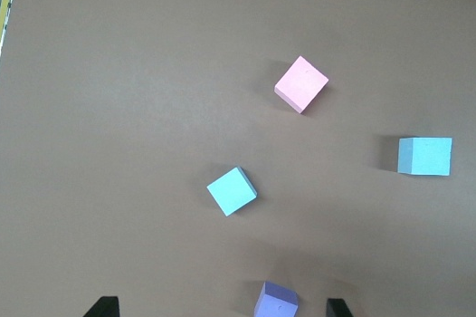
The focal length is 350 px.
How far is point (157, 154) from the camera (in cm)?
64.7
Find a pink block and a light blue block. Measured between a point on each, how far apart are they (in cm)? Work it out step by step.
Pink block: pixel (302, 81), depth: about 55.9 cm
Light blue block: pixel (233, 190), depth: about 58.2 cm
Difference across the image: about 20.7 cm
Depth difference = 58.2 - 55.9 = 2.3 cm
Straight-line distance = sqrt(difference across the image^2 + depth difference^2) = sqrt(20.7^2 + 2.3^2) = 20.8 cm
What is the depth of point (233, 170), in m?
0.579
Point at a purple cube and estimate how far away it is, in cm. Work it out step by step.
Location: (276, 306)
Edges: (257, 301), (294, 315)
Span in the image = sqrt((294 - 257)^2 + (315 - 301)^2) = 40 px
Actual span: about 6.6 cm
Distance from the camera = focal length * actual span / span in the image = 350 * 6.6 / 40 = 57.8 cm
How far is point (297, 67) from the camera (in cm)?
55.8
